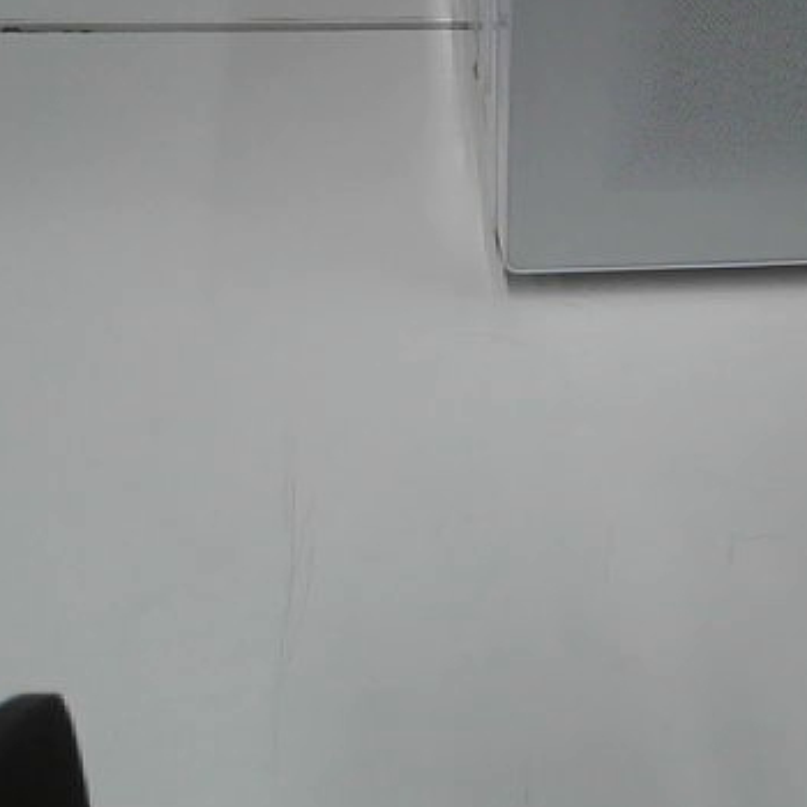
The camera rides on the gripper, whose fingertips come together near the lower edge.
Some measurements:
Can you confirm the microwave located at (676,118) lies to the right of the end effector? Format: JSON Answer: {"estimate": true}
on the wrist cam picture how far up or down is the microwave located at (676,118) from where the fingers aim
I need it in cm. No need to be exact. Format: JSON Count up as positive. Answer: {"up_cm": 4}
